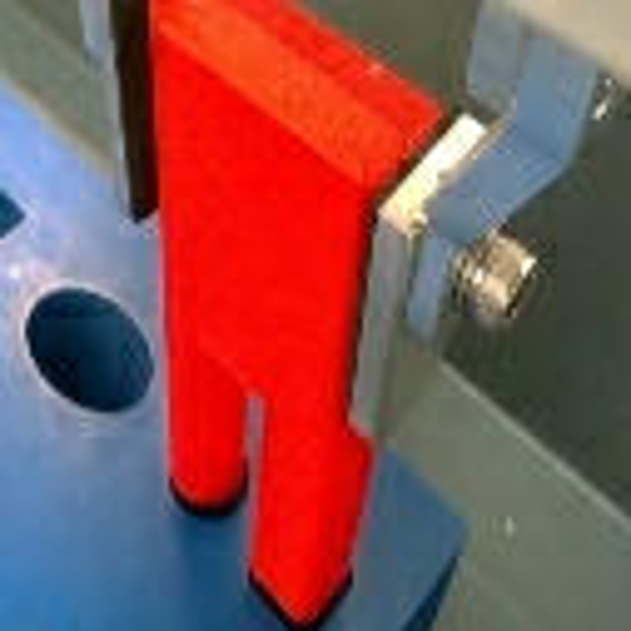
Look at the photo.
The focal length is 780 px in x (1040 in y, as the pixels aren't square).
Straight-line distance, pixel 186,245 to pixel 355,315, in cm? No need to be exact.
I'd say 4 cm.
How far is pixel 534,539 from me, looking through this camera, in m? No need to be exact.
Looks like 0.28 m.
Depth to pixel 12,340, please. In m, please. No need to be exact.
Looks like 0.23 m.
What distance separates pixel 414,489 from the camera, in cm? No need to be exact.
Close to 22 cm.
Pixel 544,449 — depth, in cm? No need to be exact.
31 cm from the camera.
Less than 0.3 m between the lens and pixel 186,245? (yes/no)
Yes.
